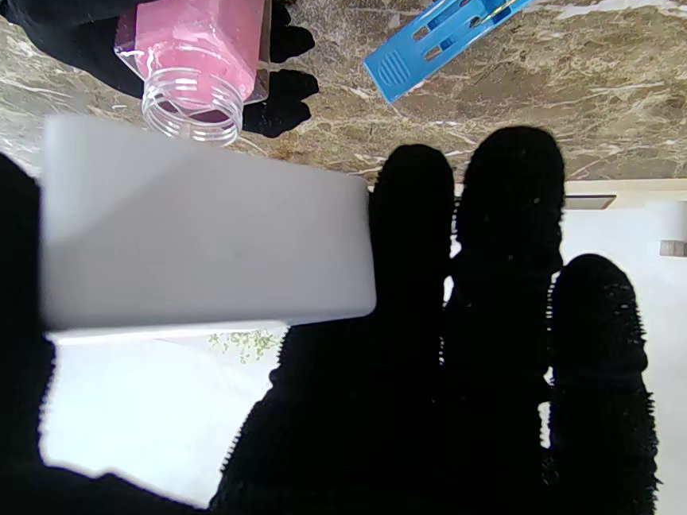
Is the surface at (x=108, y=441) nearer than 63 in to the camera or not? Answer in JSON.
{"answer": true}
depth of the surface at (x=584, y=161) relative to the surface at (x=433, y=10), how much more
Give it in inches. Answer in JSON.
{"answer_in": 9.0}
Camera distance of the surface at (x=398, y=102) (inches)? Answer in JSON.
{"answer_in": 15.8}
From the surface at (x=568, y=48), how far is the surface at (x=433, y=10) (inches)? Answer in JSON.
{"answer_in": 5.5}
